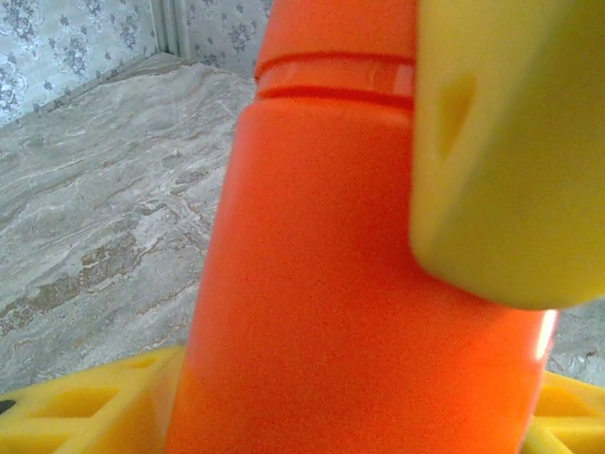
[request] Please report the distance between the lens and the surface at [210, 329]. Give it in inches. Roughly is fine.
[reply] 2in
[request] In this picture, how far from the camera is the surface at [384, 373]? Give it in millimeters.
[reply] 40mm
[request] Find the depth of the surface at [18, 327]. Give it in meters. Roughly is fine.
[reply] 0.28m
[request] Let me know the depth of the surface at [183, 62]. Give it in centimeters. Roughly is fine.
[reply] 62cm
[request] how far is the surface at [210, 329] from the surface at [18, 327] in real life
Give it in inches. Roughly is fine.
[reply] 13in
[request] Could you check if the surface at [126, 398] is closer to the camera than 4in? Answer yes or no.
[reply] yes
